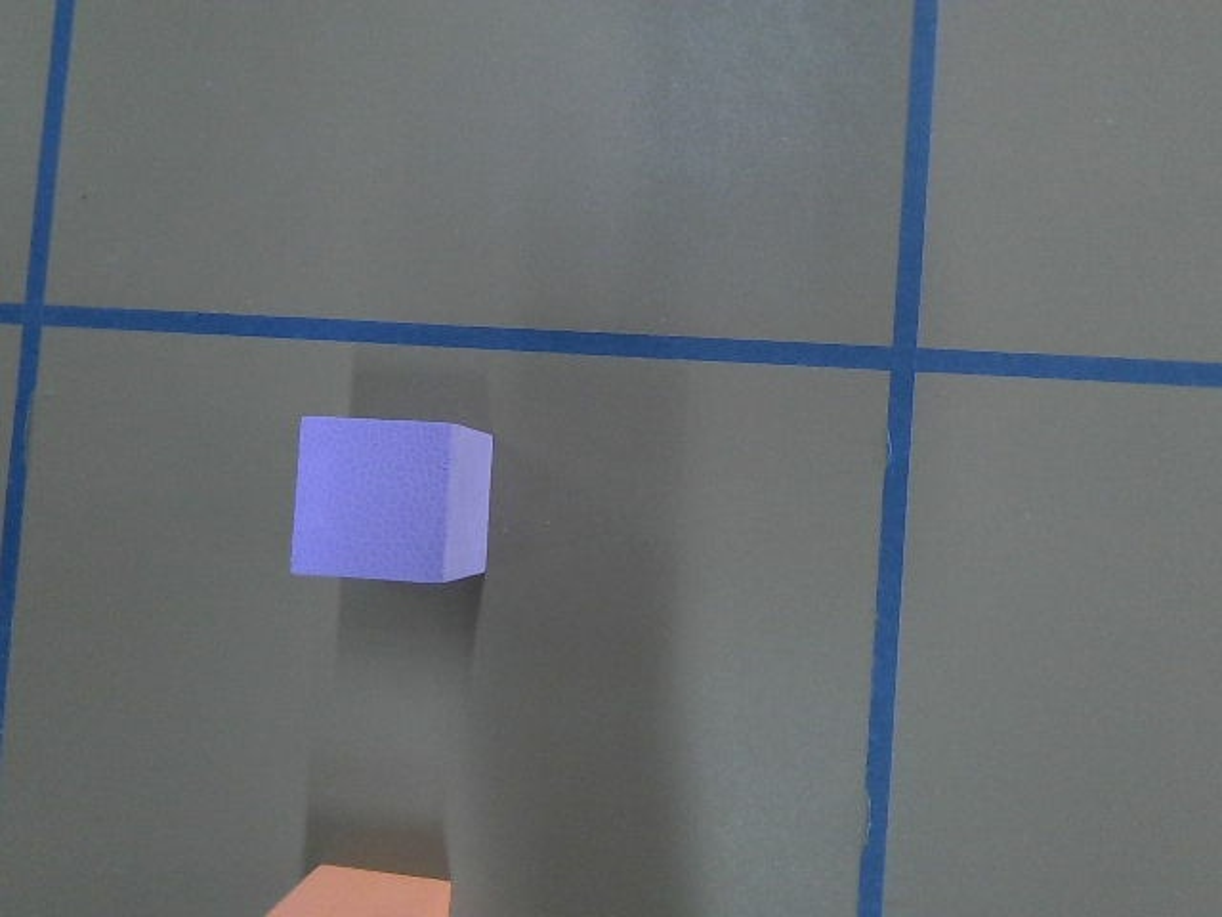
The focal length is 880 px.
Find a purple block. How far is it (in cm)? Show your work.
Location: (392, 491)
Endpoints: (297, 493), (488, 506)
Span in pixels = √((488 - 297)² + (506 - 493)²) = 191 px
Real span ≈ 7.9 cm
Depth = focal length · real span / span in pixels = 880 · 7.9 / 191 = 36.4 cm
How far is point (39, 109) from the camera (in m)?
0.42
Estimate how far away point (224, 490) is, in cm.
40.3
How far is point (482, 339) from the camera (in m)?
0.39
